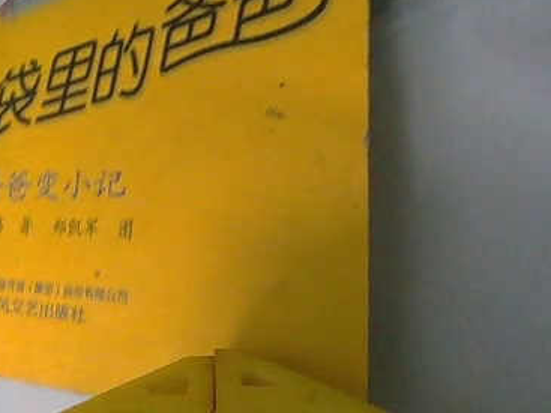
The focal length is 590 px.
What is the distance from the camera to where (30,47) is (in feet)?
0.428

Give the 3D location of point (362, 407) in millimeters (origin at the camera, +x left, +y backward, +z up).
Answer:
(-10, -76, -25)

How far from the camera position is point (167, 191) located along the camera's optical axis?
0.362 ft

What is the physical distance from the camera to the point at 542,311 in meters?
0.093

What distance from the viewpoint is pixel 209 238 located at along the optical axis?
0.106 meters

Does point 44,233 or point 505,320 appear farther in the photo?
point 44,233

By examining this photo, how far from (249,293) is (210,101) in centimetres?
3.6

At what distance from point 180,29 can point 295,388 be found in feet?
0.235

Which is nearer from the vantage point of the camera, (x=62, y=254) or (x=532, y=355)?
(x=532, y=355)

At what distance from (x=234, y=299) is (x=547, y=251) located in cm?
4.9

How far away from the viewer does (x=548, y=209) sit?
9.4 centimetres

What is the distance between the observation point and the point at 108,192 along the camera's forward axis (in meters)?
0.116

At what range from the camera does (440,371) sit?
3.79 inches

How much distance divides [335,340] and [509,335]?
0.026 m

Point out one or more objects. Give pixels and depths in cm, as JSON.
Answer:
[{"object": "yellow book", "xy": [102, 101], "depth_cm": 12.0}]

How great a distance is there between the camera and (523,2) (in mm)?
99

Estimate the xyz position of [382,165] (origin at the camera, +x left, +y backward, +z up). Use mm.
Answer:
(-18, -104, 7)
